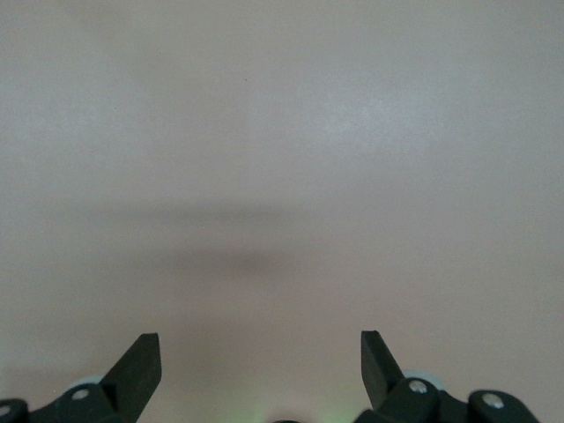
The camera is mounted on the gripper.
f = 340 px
What is the distance between the camera and the point at 141,53?
1: 421.7 centimetres
2: 114.1 centimetres
3: 59.4 centimetres
4: 219.4 centimetres

3

What depth would a depth sensor at the camera report for the point at 450,248?
1: 128.5 centimetres
2: 61.8 centimetres

2

Less than 27 centimetres from the camera: is that where the point at 452,209 is?
1: No
2: Yes

1

